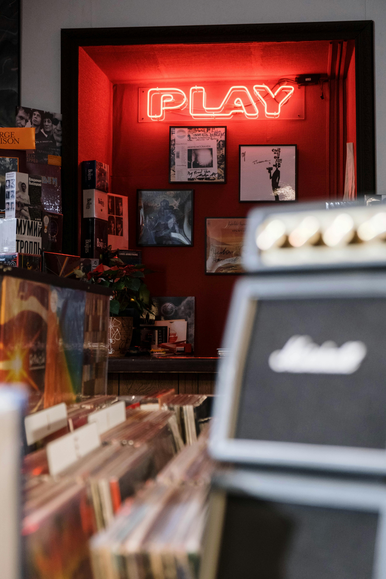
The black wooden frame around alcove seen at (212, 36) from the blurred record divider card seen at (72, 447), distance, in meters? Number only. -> 2.5
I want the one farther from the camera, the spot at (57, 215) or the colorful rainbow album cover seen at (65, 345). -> spot at (57, 215)
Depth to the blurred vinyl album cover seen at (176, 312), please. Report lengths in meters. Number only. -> 4.0
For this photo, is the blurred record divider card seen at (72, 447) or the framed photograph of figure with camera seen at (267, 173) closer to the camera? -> blurred record divider card
